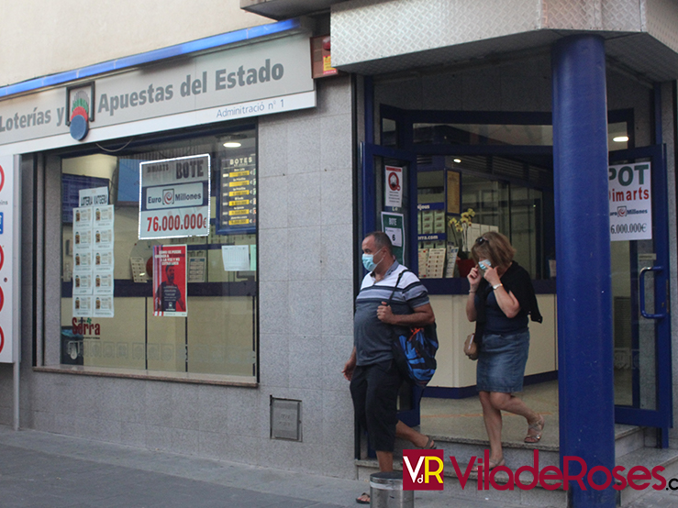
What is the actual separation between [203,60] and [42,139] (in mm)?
2661

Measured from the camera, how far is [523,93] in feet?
27.2

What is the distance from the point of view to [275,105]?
7.07m

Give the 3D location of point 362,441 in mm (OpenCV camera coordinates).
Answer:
(204, 1607, 6520)

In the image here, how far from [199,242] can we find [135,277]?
3.40 feet

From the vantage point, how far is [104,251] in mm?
8940

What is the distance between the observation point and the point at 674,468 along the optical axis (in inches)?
258

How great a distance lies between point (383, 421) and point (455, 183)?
180 inches

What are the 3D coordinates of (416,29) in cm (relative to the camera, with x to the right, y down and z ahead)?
(60, -175, 593)

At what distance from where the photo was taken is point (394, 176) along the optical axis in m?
7.00

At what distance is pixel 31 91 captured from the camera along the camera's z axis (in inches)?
358

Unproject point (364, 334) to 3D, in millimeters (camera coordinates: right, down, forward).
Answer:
(192, 601, 5700)

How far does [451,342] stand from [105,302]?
4.05 m

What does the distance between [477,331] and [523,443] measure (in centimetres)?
94

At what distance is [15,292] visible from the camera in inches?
353

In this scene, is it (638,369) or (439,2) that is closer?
(439,2)

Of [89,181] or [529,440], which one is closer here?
[529,440]

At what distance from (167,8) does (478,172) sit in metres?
4.40

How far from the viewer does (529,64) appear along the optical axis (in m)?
7.97

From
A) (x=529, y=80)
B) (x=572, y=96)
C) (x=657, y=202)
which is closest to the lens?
(x=572, y=96)

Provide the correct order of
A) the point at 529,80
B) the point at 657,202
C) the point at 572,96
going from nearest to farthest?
the point at 572,96, the point at 657,202, the point at 529,80

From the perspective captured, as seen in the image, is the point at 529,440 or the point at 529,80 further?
the point at 529,80

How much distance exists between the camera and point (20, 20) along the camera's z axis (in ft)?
31.4
